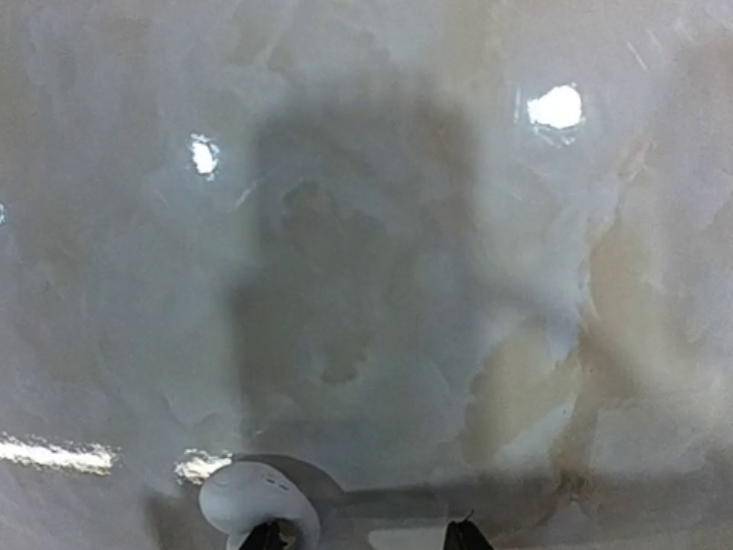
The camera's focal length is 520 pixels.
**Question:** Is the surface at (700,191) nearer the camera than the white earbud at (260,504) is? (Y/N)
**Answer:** Y

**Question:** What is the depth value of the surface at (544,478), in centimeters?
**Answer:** 9.0

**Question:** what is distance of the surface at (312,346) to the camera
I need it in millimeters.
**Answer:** 93

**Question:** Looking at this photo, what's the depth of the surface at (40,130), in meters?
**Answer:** 0.094

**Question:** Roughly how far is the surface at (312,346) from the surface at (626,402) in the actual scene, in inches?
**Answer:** 2.3

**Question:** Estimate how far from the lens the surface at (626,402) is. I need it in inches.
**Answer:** 3.3

